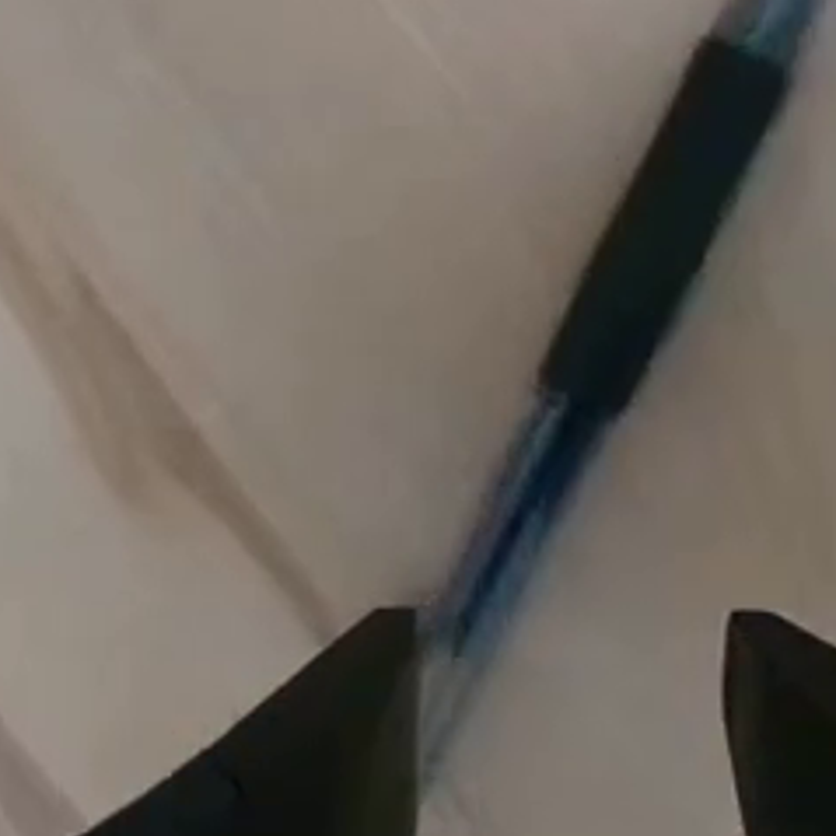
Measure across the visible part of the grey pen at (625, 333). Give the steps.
Actual size: about 1.0 cm
Edges: (571, 306), (656, 349)
Apparent size = sqrt((656 - 571)^2 + (349 - 306)^2) = 95 px
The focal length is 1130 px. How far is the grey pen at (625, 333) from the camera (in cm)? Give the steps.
Distance = focal length * actual size / apparent size = 1130 * 1.0 / 95 = 11.9 cm
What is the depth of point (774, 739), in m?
0.090
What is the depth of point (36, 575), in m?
0.144
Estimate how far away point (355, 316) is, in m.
0.130
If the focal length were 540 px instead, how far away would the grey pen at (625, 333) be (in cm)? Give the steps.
Distance = focal length * actual size / apparent size = 540 * 1.0 / 95 = 5.7 cm
